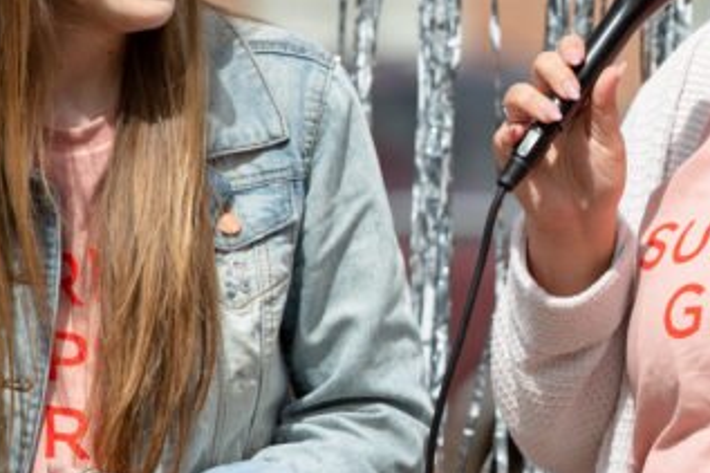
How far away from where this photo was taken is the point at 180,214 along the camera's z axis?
15.4 ft

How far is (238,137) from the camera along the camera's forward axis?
4.85m

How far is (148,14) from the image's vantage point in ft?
15.5

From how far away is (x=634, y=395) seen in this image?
15.3 ft

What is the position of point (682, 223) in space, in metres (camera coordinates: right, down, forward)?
(0.31, -0.01, 4.63)

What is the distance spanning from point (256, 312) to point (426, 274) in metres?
2.17

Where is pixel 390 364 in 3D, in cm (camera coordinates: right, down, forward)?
(4, 13, 480)

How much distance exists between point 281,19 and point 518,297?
1286 inches

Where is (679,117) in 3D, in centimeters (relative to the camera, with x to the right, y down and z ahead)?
(33, -12, 487)

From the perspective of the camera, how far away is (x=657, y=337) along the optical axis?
4.53 meters

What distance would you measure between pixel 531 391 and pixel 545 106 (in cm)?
42

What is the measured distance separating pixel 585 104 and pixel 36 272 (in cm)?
56

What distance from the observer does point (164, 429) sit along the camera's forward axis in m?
4.62

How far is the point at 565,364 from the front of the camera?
4.75 m

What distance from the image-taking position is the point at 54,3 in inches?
191

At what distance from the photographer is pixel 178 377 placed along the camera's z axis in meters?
4.60
